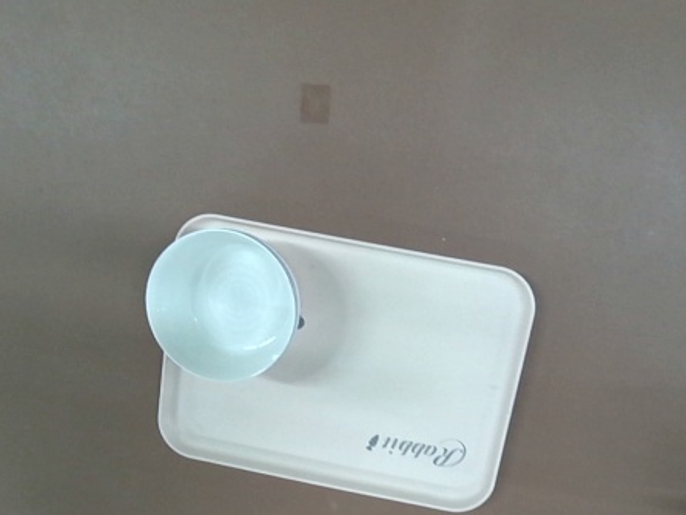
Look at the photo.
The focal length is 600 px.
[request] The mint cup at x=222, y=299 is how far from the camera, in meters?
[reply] 0.503 m
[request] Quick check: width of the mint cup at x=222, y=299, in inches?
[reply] 4.7 in
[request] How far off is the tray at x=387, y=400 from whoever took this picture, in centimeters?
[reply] 53.0 cm
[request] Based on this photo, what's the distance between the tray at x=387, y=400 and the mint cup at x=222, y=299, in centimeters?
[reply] 16.6 cm
